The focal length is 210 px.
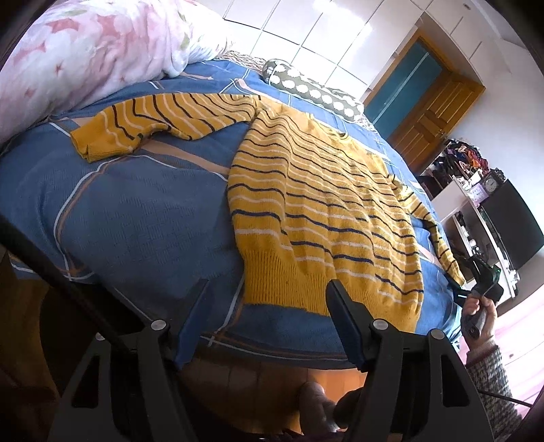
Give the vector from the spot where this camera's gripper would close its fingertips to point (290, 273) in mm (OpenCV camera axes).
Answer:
(17, 5, 46)

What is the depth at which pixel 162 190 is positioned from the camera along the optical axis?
0.189 metres

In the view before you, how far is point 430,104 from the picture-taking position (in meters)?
2.084

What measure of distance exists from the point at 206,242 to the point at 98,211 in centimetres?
10.8

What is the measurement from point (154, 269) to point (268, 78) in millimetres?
736

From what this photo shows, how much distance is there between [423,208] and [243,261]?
0.529m

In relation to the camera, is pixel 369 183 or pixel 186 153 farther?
pixel 369 183

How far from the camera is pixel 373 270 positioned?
23.5cm

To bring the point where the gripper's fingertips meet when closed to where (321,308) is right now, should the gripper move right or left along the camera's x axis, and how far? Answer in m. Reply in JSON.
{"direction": "right", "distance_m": 0.046}

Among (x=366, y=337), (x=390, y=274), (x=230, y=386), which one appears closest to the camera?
(x=366, y=337)

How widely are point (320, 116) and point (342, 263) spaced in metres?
0.579

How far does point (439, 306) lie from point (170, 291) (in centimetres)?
45.0

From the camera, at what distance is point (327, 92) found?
2.140 feet

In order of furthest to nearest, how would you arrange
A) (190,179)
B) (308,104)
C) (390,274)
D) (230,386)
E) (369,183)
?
(308,104), (230,386), (369,183), (390,274), (190,179)

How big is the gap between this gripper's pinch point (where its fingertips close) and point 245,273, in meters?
0.044

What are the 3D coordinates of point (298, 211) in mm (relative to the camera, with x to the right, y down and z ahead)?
(32, -18, 243)

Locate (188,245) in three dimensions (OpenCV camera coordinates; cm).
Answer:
(-7.1, 1.6, 17.0)

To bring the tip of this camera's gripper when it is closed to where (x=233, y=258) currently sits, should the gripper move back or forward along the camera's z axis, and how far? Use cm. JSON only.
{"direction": "forward", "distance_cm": 5.1}

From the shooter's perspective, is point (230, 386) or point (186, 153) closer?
point (186, 153)

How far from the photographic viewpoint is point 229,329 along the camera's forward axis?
6.40 inches

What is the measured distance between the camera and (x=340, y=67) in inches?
65.81

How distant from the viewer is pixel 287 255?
185 millimetres

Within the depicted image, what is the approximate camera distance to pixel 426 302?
278 mm

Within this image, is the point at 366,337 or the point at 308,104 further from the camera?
the point at 308,104

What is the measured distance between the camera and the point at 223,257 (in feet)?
0.584

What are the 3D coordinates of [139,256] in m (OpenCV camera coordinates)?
(-0.105, 0.023, 0.143)

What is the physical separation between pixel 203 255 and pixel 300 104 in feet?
2.107
